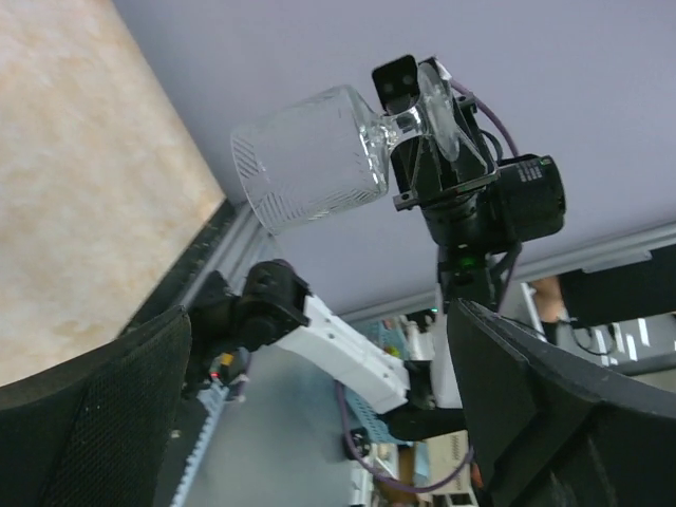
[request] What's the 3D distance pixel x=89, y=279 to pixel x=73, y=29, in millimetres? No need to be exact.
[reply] 311
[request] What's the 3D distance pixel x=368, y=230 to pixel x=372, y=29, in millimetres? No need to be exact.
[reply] 333
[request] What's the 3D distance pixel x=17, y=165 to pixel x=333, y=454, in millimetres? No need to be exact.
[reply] 676
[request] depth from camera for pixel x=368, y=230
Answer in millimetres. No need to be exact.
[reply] 834
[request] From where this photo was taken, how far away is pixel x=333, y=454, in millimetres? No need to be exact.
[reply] 827
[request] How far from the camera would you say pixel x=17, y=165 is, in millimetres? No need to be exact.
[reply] 406
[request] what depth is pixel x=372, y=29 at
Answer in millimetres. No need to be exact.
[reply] 661
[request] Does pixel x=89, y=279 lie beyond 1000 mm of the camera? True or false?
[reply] false
